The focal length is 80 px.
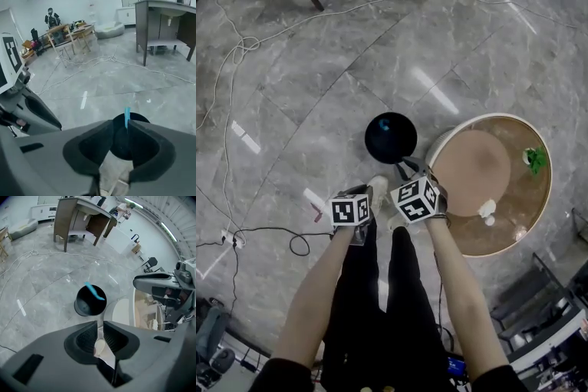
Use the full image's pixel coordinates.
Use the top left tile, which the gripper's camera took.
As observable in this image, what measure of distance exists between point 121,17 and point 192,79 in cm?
287.8

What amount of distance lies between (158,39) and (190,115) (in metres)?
1.13

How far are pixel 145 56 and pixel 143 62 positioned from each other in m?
0.10

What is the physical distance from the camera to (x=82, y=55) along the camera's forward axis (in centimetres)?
153.7

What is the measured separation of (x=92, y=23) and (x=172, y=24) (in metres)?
2.97

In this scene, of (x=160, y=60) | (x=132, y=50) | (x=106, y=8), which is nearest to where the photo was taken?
(x=160, y=60)

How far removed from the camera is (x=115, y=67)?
1.01m

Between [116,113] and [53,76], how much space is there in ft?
4.11

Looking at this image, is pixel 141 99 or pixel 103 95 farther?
pixel 103 95

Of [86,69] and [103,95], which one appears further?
[86,69]

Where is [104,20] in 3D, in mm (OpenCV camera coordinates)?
(89, -2907, 2271)

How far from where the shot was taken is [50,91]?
1149 mm

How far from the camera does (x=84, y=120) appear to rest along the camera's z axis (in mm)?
733

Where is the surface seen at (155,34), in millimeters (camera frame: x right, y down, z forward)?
(810, -916, 754)

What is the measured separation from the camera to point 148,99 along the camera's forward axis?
24.49 inches

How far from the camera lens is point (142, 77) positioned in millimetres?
765

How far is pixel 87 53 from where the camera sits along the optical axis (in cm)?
153.7

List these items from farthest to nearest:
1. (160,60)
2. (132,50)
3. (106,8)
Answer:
(106,8)
(132,50)
(160,60)

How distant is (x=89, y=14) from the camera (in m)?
2.18

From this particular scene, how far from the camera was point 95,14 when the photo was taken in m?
2.16

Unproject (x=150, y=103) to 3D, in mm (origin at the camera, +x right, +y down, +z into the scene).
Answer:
(432, 62, 597)

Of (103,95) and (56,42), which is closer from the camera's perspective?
(103,95)

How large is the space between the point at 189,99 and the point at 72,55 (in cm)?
211.2
